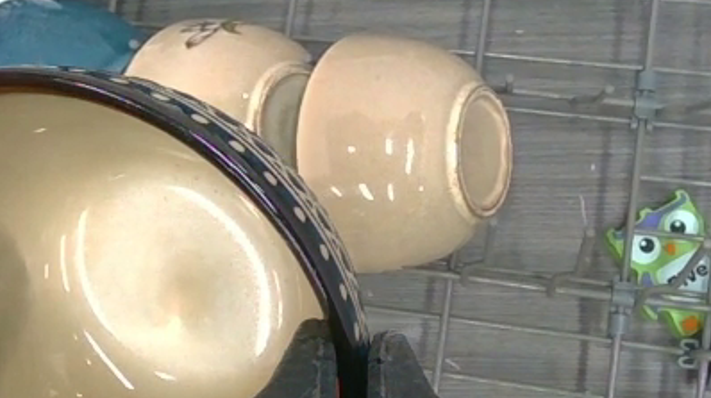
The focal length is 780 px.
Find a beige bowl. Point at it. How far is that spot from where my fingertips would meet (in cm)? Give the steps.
Where the fingertips would meet: pixel (357, 348), depth ≈ 14.9 cm
Beige bowl: pixel (406, 147), depth ≈ 32.5 cm
Forward = object depth − fingertip depth = 32.5 − 14.9 = 17.6 cm
Right of the fingertips ≈ 1.7 cm
Down from the fingertips ≈ -6.3 cm
Straight-line distance = √(forward² + right² + down²) = √(17.6² + 1.7² + (-6.3)²) = 18.8 cm
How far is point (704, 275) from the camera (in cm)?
40.7
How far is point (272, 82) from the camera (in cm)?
33.8
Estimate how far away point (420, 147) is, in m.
0.324
